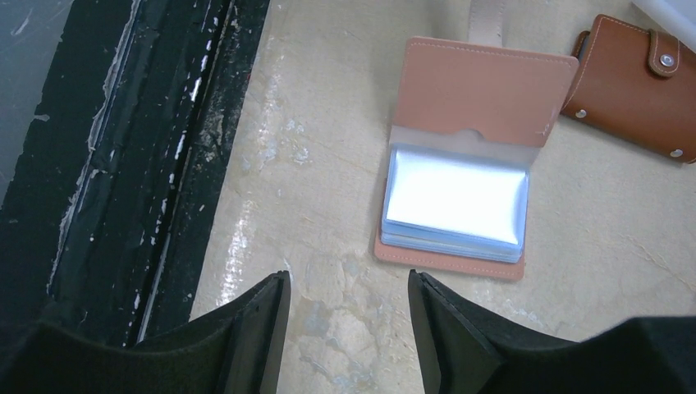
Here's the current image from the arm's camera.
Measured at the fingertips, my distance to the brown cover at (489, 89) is 16cm.
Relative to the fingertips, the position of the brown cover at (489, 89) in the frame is higher.
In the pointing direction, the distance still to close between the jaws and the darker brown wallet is 15cm.
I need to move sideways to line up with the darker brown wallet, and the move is 20cm right.
